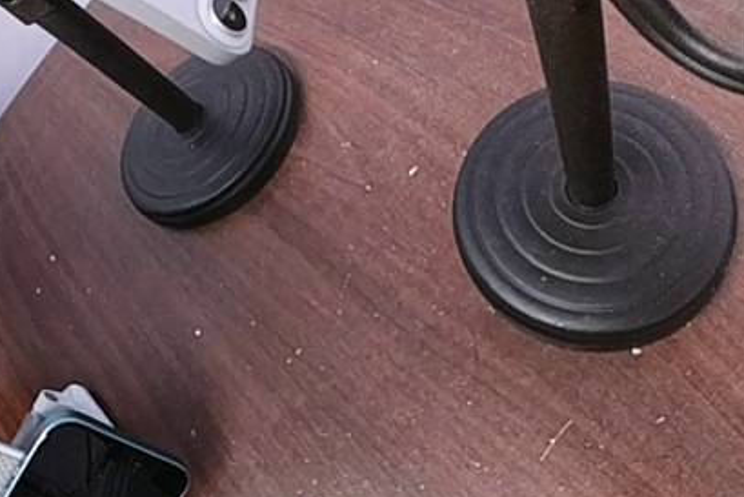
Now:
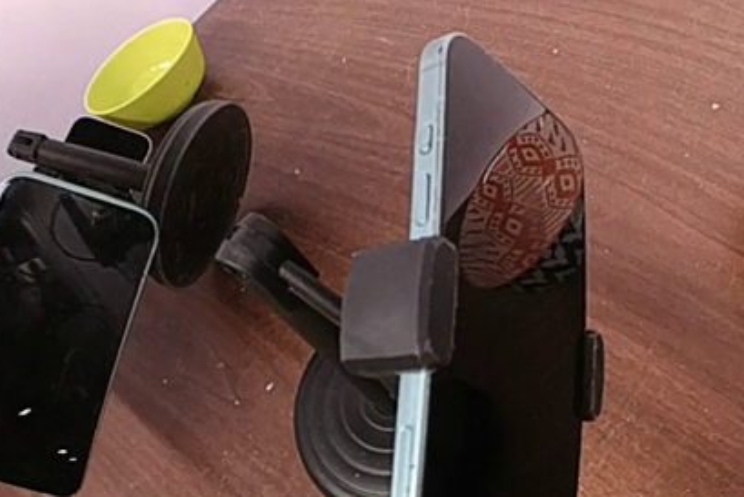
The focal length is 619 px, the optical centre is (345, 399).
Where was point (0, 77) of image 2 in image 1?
out of view
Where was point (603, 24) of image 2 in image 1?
out of view
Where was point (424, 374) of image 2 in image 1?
moved
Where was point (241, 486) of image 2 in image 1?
[371, 288]
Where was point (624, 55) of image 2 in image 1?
out of view
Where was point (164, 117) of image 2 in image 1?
out of view
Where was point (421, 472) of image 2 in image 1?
moved
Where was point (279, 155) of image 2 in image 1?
out of view
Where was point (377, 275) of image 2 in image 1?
out of view
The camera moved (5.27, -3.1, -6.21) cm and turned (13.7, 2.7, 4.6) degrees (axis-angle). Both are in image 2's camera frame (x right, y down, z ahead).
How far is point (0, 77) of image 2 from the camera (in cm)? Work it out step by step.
Same point in image 1: out of view, so can't triangulate
Estimated depth ≈ 48.1 cm
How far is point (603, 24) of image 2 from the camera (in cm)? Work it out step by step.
Same point in image 1: out of view, so can't triangulate
Estimated depth ≈ 33.4 cm
